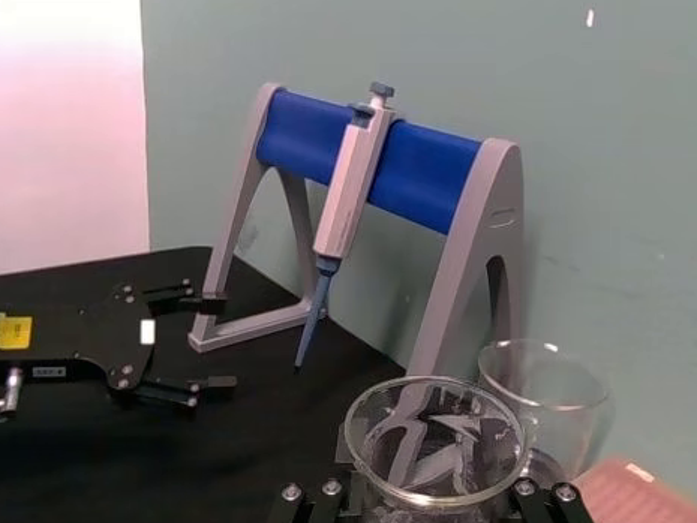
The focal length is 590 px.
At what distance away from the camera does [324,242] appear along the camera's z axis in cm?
45.9

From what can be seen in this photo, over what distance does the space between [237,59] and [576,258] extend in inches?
21.57

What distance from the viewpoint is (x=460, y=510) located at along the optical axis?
0.443 feet

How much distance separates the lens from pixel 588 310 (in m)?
0.450

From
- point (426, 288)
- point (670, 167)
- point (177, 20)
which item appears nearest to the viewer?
point (670, 167)

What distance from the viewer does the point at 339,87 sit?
64.4cm

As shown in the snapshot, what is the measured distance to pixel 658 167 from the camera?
388mm

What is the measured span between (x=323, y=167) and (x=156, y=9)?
24.67 inches

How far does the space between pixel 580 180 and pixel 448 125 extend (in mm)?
142

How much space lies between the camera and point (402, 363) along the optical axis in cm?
63.7

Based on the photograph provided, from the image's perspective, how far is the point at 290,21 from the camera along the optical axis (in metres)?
0.694

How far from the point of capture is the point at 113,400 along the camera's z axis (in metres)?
0.381

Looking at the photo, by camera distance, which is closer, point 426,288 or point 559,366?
point 559,366

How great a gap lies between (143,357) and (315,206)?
0.344 meters

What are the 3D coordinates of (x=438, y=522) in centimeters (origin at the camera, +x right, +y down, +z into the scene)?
(2.1, 6.1, 13.7)

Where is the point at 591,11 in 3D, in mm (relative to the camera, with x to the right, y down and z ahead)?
(174, -180, 407)

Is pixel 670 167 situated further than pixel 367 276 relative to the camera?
No

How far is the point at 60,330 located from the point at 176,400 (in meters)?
0.085

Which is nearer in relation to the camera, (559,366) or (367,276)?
(559,366)

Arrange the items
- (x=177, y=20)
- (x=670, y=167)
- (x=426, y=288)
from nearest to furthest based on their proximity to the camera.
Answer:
(x=670, y=167)
(x=426, y=288)
(x=177, y=20)

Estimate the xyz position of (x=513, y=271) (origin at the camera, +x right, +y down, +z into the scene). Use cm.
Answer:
(12.4, 0.8, 43.5)

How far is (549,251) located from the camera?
18.52 inches

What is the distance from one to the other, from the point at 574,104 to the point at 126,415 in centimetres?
44.6
